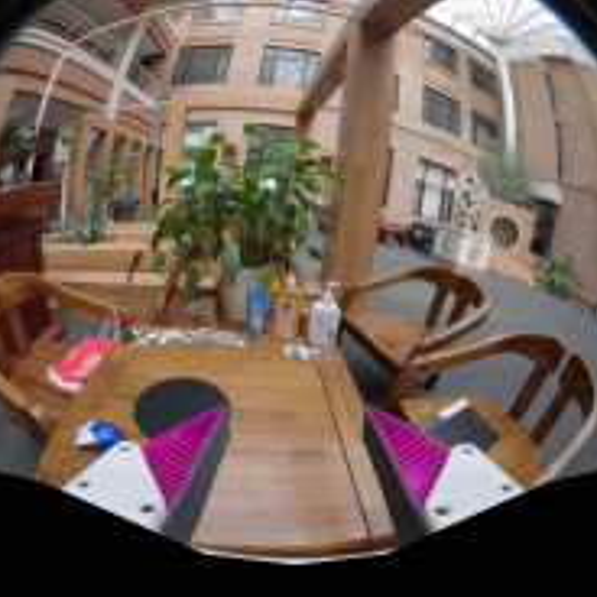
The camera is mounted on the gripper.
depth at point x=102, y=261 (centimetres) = 204
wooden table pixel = x=274, y=433
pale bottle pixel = x=326, y=319
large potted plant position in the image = x=241, y=206
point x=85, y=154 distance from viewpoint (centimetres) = 386
